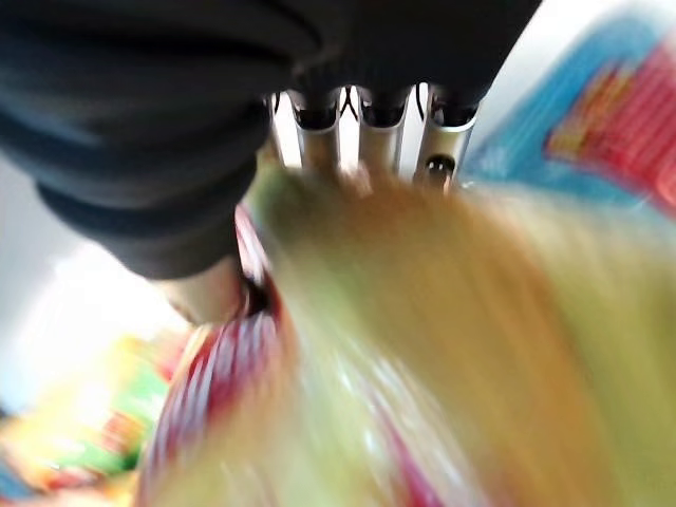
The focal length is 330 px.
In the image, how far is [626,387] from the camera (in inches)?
2.94

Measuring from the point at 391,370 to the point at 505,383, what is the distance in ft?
0.083

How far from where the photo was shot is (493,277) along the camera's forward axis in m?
0.089

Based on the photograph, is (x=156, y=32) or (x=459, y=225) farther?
(x=459, y=225)

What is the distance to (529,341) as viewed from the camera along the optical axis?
0.264ft

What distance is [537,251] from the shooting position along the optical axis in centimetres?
9.1

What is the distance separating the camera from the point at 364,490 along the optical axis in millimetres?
76

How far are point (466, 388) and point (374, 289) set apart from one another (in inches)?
1.24

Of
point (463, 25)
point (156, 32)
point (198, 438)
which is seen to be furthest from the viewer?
point (198, 438)

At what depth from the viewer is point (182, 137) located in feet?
0.162

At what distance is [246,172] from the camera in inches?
2.46

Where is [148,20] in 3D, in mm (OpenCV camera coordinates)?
(-19, -28, 37)

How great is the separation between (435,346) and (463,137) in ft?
0.212

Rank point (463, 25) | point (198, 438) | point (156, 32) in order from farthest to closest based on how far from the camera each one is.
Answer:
point (198, 438) > point (463, 25) > point (156, 32)

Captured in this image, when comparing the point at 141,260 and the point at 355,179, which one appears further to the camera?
the point at 355,179

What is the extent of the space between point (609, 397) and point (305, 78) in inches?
3.73

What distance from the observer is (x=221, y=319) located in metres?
0.093

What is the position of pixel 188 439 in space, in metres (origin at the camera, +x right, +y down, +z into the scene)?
(-0.035, 0.044, 0.087)

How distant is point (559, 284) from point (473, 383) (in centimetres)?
3.7

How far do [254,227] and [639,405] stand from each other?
0.339 ft

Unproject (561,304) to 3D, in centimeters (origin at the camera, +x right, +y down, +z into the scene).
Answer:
(6.1, 0.9, 8.5)

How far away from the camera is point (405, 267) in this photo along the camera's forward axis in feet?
0.299

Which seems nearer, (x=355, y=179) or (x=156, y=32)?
(x=156, y=32)
